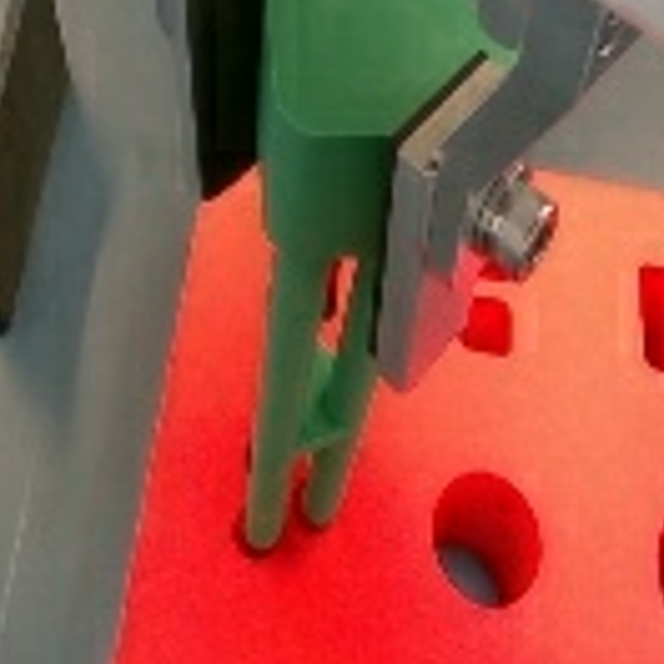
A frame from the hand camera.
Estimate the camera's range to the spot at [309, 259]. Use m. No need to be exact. 0.15 m
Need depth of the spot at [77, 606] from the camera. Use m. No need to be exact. 0.29 m
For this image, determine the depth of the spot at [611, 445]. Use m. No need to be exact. 0.27 m
